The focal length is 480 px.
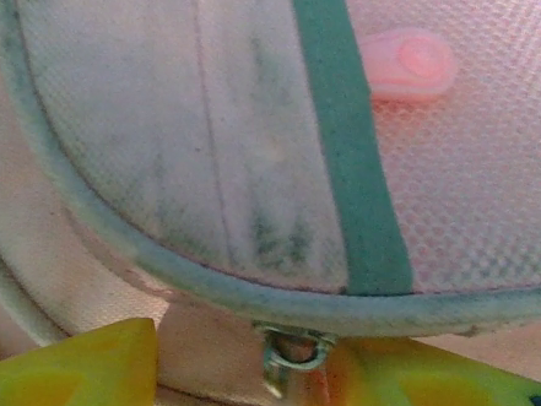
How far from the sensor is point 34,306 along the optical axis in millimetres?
98

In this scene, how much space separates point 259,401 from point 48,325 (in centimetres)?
4.6

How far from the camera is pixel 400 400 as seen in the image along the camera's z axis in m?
0.065

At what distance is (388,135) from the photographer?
0.256ft

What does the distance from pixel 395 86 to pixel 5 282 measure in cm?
8.6

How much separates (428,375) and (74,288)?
0.066 m

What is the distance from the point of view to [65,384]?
6.9cm

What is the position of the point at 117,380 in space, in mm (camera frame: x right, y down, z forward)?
(-22, 25, 69)

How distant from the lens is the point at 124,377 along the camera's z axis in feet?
0.234

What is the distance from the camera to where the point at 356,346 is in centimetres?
7.9

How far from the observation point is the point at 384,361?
0.075 metres

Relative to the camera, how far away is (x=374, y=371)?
0.237 feet

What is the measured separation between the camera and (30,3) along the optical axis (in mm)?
78

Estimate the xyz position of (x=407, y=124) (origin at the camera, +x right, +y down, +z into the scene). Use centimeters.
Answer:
(2.2, -1.3, 7.8)

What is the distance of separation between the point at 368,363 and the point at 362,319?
0.039ft

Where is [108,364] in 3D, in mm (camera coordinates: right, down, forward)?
(-24, 24, 71)
